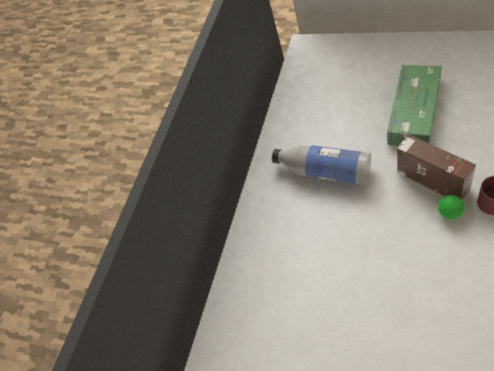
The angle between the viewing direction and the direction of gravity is 36°.
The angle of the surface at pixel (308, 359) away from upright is 90°.
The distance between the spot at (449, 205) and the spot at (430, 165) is 8 cm.
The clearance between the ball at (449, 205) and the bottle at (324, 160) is 13 cm.
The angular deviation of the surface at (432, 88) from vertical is 90°.
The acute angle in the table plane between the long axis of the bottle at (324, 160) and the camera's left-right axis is 20°.
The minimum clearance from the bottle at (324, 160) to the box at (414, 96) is 6 cm.
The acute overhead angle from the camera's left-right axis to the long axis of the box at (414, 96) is 72°.
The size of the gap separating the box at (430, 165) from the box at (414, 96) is 3 cm.
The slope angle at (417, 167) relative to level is 90°.
